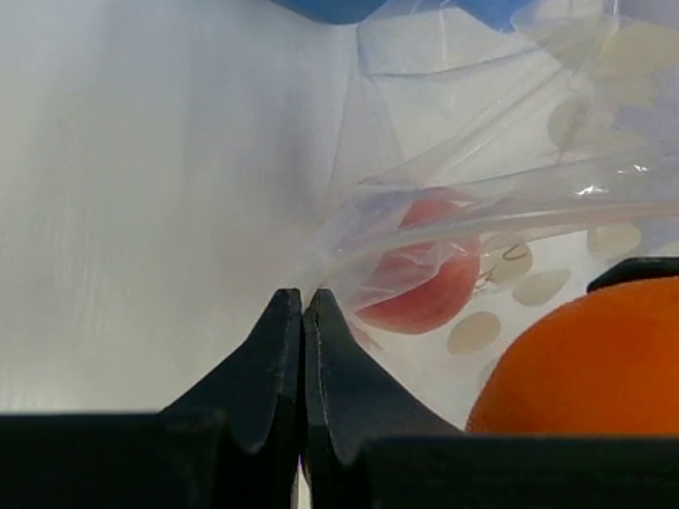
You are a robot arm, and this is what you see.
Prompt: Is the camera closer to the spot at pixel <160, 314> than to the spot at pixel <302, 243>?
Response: yes

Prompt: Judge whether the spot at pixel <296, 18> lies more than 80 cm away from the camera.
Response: no

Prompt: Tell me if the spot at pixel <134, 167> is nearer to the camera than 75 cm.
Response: yes

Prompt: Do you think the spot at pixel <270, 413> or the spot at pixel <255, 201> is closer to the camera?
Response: the spot at pixel <270, 413>

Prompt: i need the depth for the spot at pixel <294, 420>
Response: 8.8 cm

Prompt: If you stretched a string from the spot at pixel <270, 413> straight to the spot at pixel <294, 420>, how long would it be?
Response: 1.0 cm

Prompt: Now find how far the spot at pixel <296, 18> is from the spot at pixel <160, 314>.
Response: 19.7 cm

